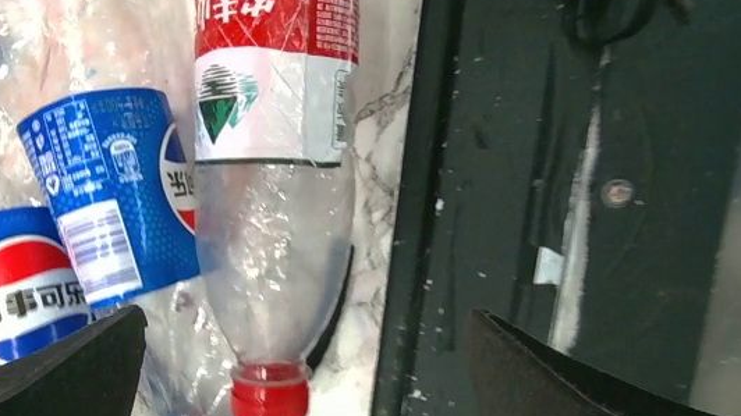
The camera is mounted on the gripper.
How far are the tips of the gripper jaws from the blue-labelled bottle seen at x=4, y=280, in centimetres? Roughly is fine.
13 centimeters

